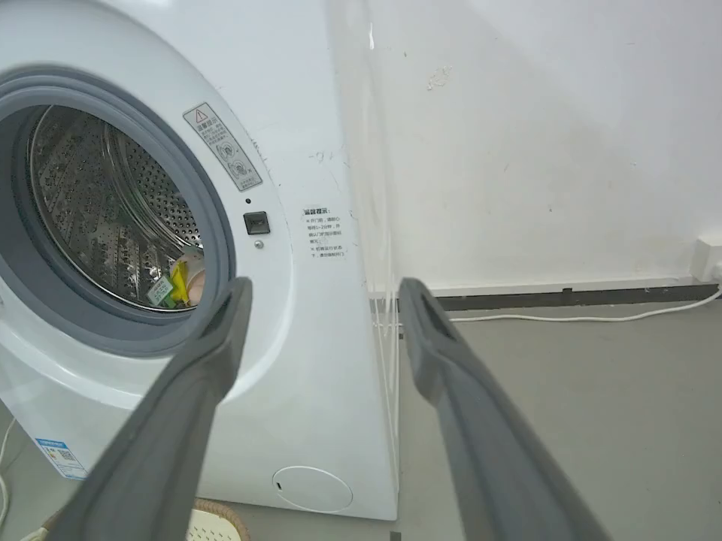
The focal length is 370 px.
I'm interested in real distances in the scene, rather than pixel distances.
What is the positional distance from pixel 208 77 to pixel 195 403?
0.907ft

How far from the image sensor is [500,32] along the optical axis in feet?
2.268

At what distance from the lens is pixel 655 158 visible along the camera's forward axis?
769 mm

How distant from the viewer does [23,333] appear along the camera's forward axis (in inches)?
17.82

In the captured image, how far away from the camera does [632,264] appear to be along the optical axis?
0.868 meters

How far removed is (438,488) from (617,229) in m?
0.653

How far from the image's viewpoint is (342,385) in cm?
40.0

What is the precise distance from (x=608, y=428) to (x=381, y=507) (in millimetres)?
412

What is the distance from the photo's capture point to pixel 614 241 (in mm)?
849

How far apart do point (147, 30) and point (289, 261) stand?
22.3 centimetres

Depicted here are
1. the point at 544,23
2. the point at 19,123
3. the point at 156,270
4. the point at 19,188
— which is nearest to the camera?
the point at 19,123

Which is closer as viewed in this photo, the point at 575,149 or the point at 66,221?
the point at 66,221

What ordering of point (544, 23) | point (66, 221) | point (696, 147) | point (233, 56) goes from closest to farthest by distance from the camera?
point (233, 56), point (66, 221), point (544, 23), point (696, 147)

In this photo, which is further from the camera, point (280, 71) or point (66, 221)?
point (66, 221)

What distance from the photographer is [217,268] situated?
363 mm

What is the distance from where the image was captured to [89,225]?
510 mm

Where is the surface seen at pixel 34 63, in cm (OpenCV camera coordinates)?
(-29.4, -18.9, 28.6)

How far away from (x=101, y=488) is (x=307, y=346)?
1.093ft

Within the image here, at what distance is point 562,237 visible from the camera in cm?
85.4

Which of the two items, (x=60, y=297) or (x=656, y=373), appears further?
(x=656, y=373)

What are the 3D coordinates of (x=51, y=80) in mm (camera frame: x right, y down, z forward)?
(-280, -174, 290)

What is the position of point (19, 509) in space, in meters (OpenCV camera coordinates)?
(-0.632, 0.451, 0.586)

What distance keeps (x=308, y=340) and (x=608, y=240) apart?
767 millimetres
